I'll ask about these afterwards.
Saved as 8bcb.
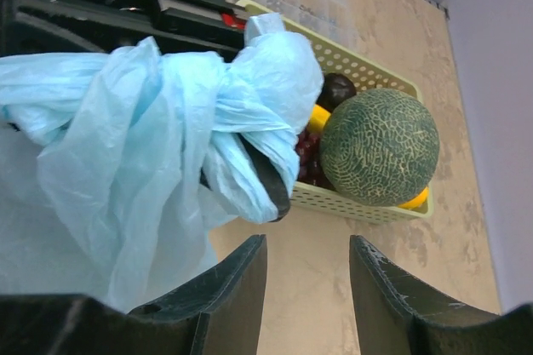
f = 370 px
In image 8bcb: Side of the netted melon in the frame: right.
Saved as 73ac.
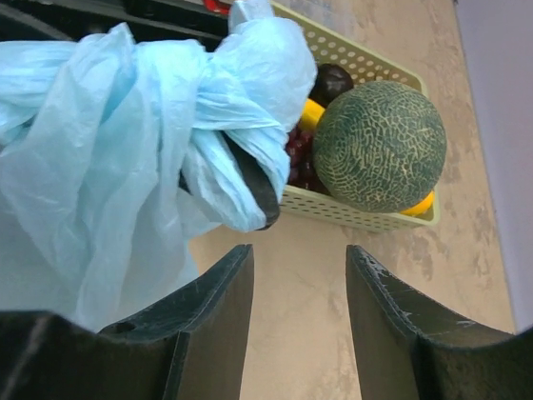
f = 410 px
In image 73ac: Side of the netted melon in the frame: right.
